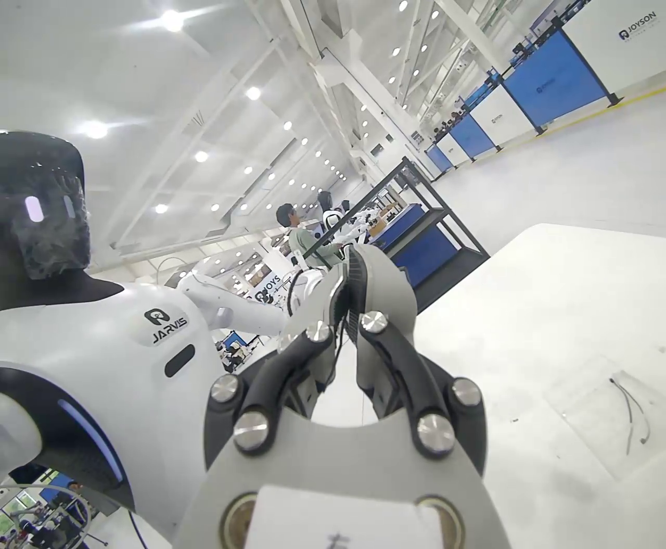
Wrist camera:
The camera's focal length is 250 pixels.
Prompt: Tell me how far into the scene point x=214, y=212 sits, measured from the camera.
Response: Maybe 5.94 m.

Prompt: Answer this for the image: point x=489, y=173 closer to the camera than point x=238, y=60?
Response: No

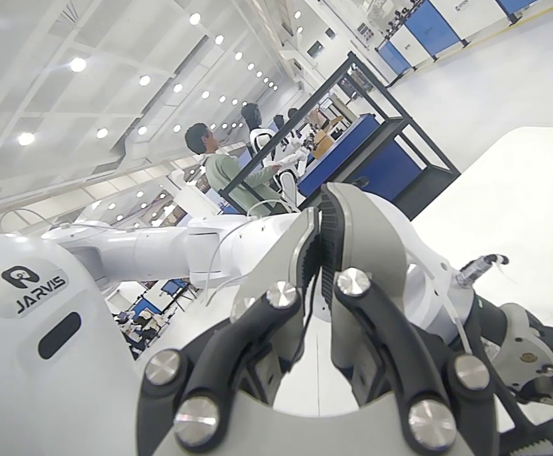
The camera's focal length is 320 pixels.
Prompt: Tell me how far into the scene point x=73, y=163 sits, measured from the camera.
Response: Maybe 5.40 m.

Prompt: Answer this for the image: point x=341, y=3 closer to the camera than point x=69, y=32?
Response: No

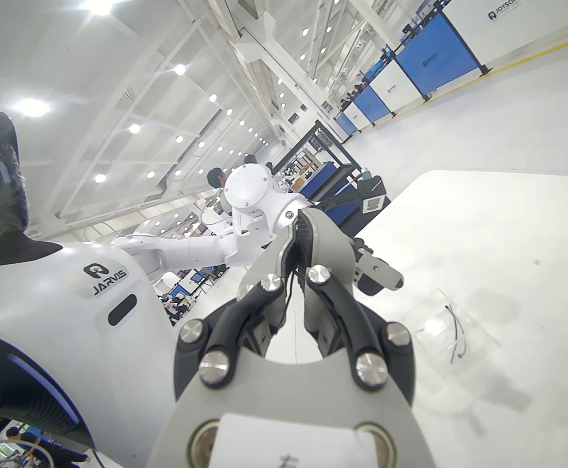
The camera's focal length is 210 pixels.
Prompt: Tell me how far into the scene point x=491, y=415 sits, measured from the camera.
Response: Maybe 0.21 m.

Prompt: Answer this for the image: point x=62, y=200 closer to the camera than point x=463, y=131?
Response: No

